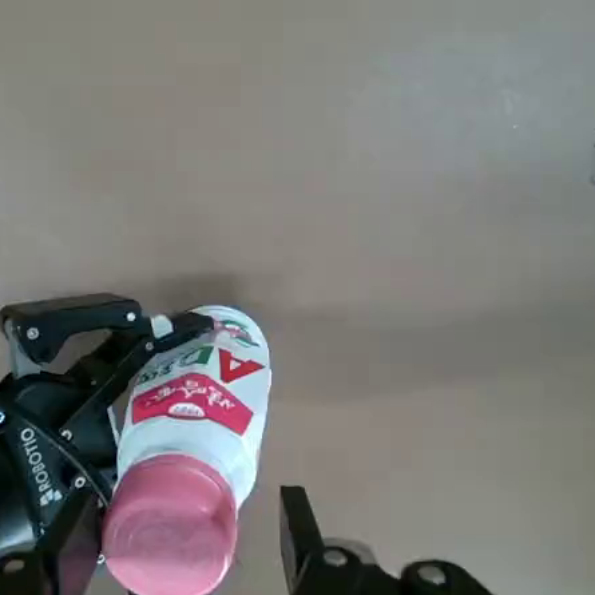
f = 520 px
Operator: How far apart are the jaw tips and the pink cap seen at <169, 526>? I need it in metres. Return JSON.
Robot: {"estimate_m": 0.010}
